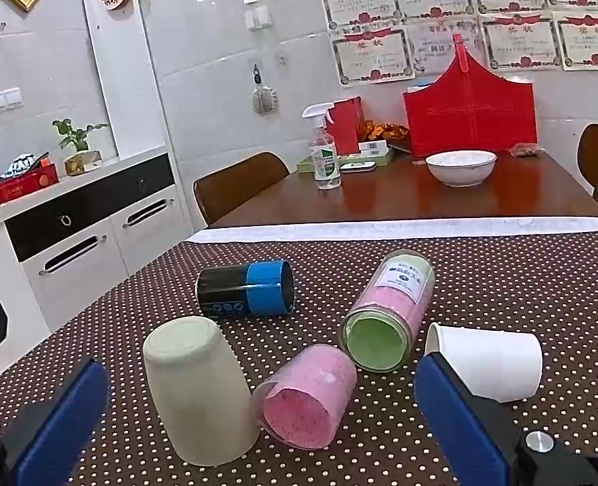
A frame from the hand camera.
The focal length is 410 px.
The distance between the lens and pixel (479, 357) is 27.1 cm.
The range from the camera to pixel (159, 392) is 27.2 cm.
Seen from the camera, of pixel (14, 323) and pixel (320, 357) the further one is pixel (14, 323).
